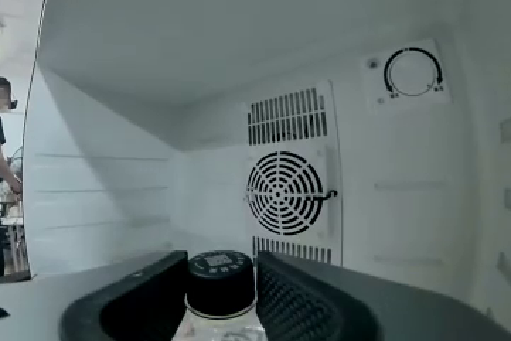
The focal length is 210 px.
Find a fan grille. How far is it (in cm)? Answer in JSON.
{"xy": [288, 193], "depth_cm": 20.0}
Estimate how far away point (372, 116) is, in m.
0.158
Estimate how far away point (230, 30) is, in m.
0.157
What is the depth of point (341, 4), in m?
0.118
